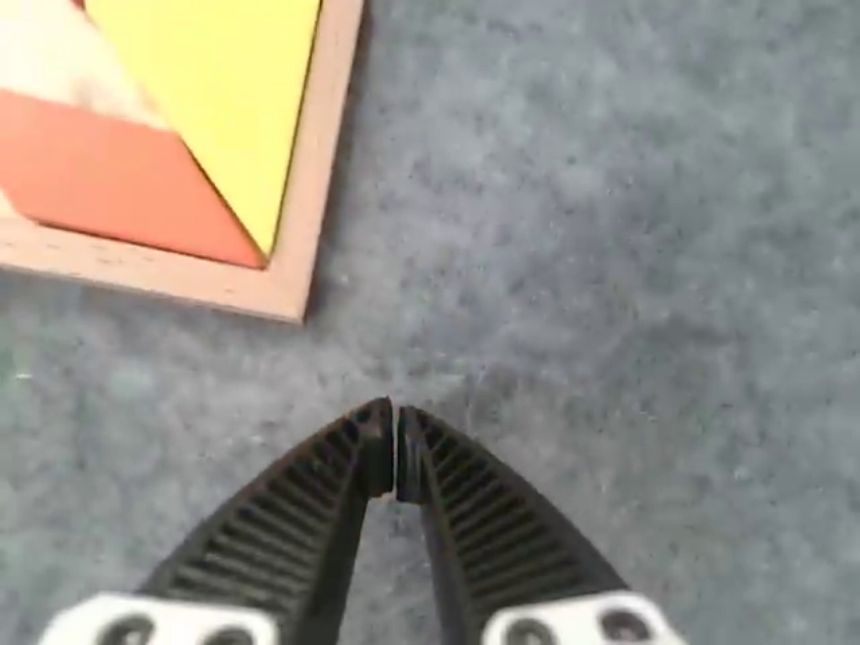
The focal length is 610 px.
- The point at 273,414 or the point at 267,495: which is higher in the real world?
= point at 267,495
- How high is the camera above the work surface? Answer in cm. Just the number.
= 14.1
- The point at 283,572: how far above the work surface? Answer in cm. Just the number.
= 5.3
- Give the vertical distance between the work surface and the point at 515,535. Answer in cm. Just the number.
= 5.2
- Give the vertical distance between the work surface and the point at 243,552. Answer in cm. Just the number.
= 4.9
